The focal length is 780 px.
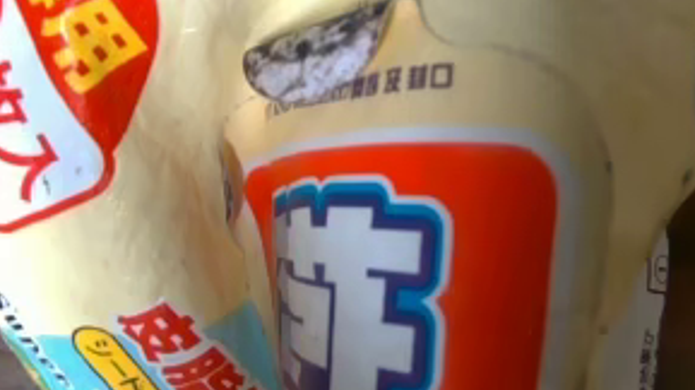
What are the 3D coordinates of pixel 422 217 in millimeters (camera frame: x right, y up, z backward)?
(5, -2, -57)

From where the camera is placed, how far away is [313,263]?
6.1 cm

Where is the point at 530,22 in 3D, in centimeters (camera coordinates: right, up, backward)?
(1.4, 1.3, -5.9)

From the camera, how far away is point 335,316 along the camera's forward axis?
2.37 inches

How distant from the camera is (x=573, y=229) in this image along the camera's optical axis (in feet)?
0.188

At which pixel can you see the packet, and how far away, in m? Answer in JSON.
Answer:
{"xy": [328, 157], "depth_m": 0.061}

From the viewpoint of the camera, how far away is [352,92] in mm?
61

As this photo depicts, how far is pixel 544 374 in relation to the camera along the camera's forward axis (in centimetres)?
5.8

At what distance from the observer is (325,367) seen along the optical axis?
0.061 m

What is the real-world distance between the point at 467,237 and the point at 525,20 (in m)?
0.017

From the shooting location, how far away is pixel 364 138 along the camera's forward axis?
5.9 cm

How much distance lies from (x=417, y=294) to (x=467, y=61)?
0.69 inches

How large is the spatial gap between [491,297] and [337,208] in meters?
0.013

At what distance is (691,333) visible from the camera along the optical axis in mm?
116
